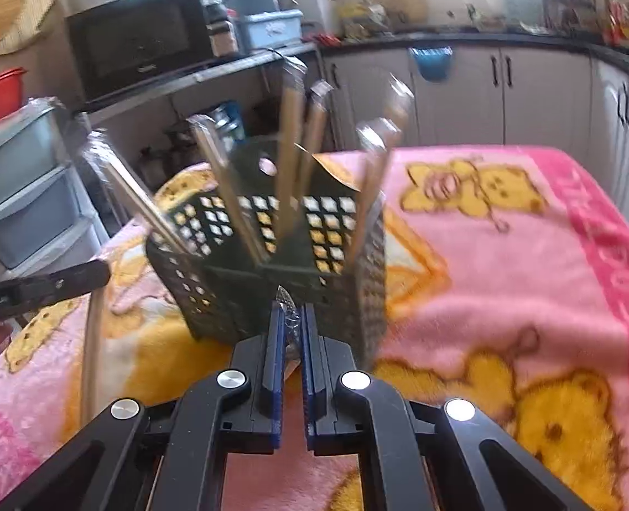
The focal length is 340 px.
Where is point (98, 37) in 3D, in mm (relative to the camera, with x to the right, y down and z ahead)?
(-544, -546, 598)

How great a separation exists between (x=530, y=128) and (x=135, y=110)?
1.624 metres

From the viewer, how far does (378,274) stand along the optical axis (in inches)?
9.16

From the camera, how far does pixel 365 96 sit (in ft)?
4.841

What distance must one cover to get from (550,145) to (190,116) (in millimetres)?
1586

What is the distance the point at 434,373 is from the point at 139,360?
27.1 cm

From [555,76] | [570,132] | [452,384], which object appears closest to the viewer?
[452,384]

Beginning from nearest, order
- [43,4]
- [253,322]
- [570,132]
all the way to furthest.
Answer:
[253,322] < [43,4] < [570,132]

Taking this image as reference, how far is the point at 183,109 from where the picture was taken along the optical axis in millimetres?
1284

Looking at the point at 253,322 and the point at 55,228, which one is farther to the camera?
the point at 55,228

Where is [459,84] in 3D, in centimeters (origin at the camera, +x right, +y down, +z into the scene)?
(62.9, -70.7, 121.4)

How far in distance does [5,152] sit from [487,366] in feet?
3.032

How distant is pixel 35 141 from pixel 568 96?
179.6cm

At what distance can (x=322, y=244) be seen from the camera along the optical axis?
268mm

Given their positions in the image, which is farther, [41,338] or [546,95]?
[546,95]

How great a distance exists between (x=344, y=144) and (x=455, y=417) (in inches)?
68.61

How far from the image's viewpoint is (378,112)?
4.909 ft

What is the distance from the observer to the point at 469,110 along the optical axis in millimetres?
1261

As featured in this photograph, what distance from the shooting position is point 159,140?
1211 mm

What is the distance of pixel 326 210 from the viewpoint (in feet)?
0.821

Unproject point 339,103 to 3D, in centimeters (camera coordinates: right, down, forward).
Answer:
(13.2, -74.7, 156.2)

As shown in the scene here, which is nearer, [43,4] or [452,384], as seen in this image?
[452,384]

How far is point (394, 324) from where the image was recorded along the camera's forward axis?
283 mm
